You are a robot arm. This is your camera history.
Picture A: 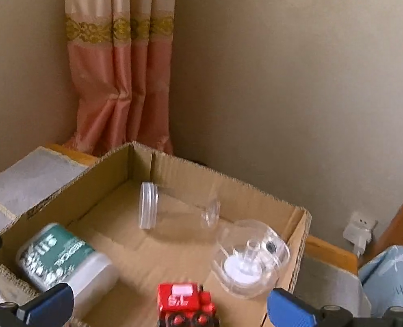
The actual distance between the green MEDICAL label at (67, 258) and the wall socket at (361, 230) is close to 34.2 in.
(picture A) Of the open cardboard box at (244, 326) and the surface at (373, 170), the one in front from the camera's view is the open cardboard box at (244, 326).
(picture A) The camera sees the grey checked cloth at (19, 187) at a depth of 15.5 in.
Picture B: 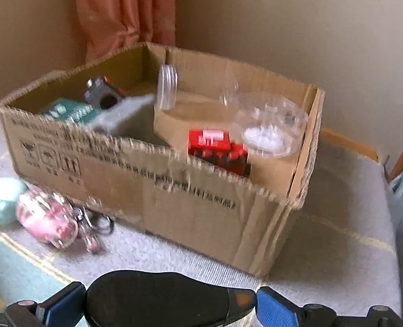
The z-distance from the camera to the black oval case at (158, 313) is 4.5 in.
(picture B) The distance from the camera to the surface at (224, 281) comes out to 8.1 in.
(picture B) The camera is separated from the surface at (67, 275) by 7.6 in.
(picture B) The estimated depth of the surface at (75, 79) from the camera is 11.9 in.
